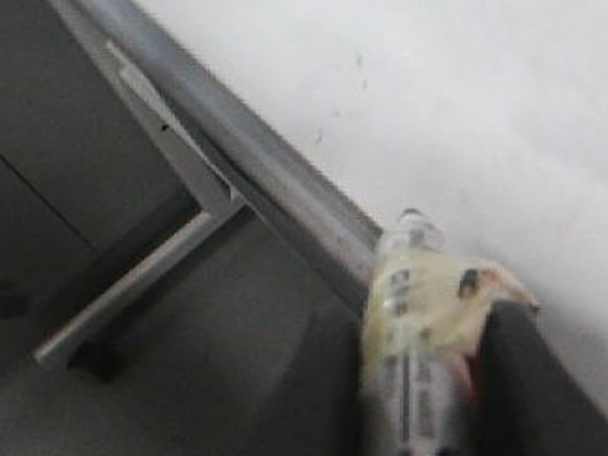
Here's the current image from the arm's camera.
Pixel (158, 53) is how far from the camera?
Roughly 365 mm from the viewpoint.

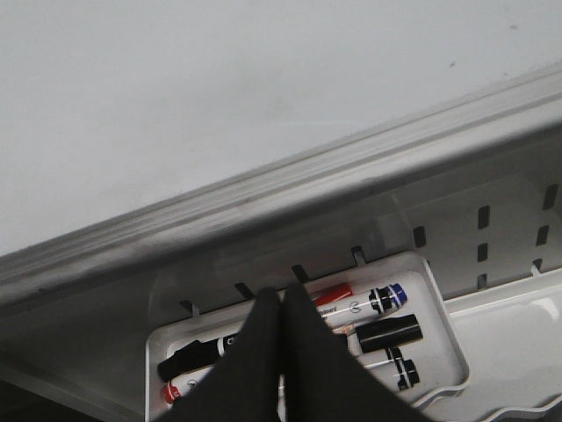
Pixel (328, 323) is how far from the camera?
Roughly 281 mm from the viewpoint.

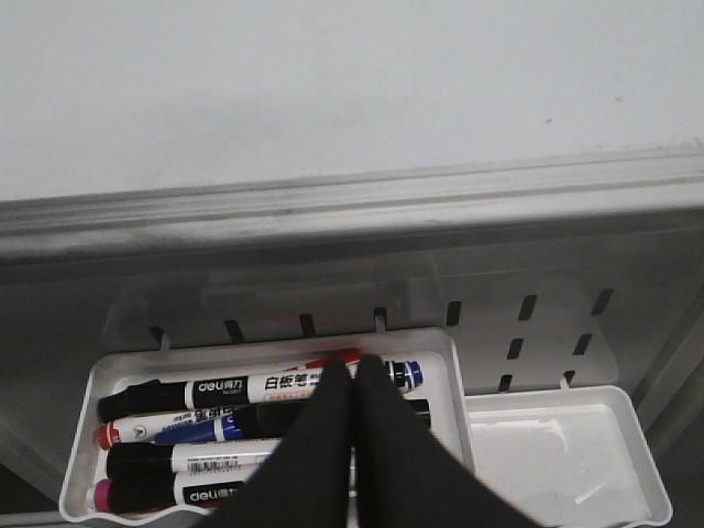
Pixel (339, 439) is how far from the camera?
Roughly 81 mm from the viewpoint.

